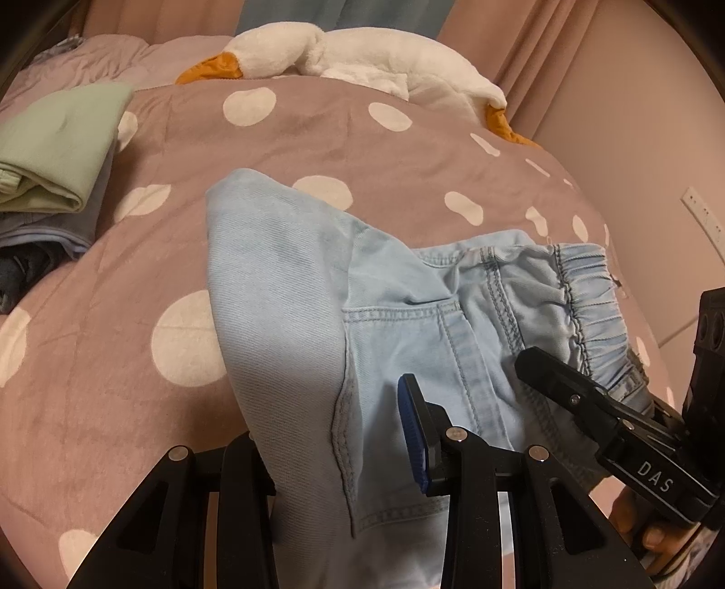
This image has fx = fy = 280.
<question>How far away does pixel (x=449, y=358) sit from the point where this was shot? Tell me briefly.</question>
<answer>Pixel (x=449, y=358) sits about 6 inches away.</answer>
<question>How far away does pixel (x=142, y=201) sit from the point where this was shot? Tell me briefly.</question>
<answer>Around 8 inches.</answer>
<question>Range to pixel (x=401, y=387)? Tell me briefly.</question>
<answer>Maybe 4 inches.</answer>
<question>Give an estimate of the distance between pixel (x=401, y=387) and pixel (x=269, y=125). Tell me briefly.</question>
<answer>About 13 inches, straight-line.</answer>
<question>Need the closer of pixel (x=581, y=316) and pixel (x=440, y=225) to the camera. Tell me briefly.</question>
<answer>Pretty sure it's pixel (x=581, y=316).</answer>
